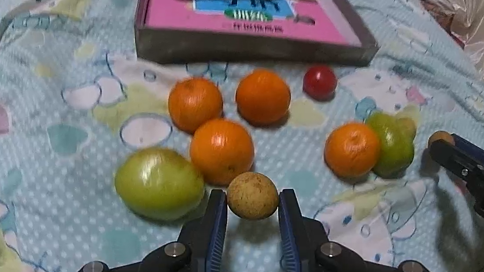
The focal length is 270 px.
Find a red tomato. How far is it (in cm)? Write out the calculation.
Position in the image: (320, 82)
Edges: (314, 100), (324, 65)
Apparent size = √((324 - 314)² + (100 - 65)²) = 36 px
Physical size ≈ 3.1 cm
Distance from the camera = focal length × physical size / apparent size = 270 × 3.1 / 36 = 23.2 cm
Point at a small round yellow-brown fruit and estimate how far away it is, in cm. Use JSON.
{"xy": [251, 195], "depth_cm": 11.4}
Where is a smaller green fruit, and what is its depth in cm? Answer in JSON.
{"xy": [392, 143], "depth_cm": 19.2}
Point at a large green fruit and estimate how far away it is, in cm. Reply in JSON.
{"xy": [158, 184], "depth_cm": 12.7}
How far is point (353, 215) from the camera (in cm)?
15.9
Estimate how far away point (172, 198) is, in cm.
12.9
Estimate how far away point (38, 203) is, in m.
0.11
